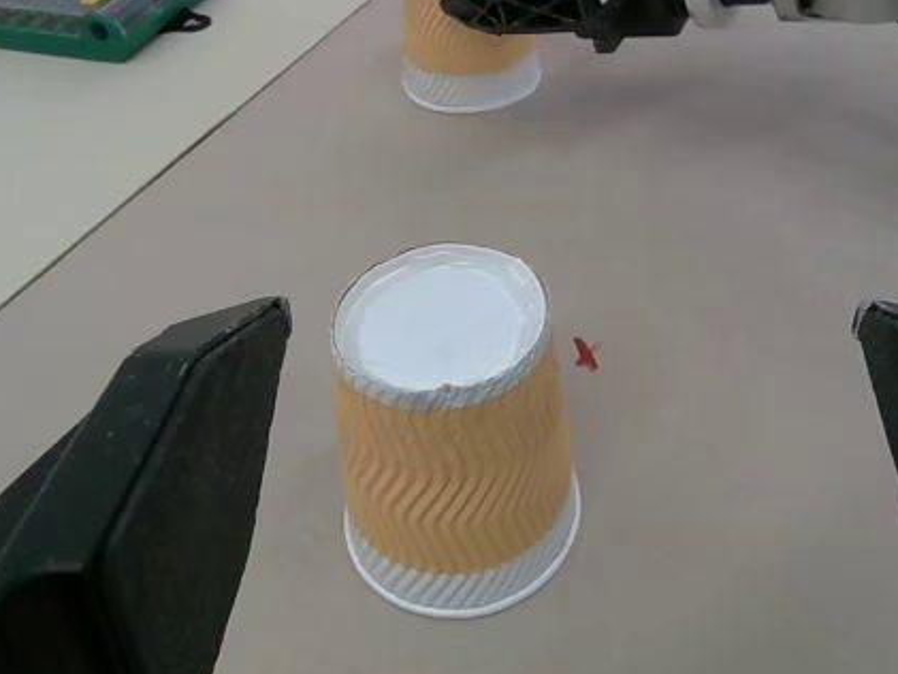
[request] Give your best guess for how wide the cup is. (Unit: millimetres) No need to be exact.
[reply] 57 millimetres
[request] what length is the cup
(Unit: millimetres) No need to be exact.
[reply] 101 millimetres
